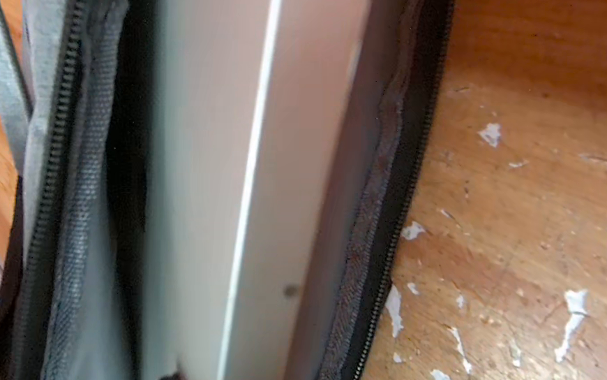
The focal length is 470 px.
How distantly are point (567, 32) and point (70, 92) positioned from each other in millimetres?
140

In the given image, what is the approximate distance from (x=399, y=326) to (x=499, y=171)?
0.069 meters

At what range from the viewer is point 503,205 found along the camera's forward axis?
0.553 ft

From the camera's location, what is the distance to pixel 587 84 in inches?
5.88

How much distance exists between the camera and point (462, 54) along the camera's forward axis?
16.8cm

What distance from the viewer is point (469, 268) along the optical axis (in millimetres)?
179

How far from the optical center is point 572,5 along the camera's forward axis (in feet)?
0.484

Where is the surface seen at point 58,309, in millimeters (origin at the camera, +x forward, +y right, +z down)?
(110, -60, 28)

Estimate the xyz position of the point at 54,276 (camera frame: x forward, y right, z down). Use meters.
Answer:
(0.104, -0.059, 0.019)

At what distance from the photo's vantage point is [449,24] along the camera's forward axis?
0.544 ft

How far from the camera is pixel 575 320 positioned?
162 millimetres

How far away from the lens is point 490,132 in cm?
16.7

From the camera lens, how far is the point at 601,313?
0.158 meters

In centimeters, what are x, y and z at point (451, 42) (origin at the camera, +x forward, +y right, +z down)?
(16.9, 4.9, -4.8)
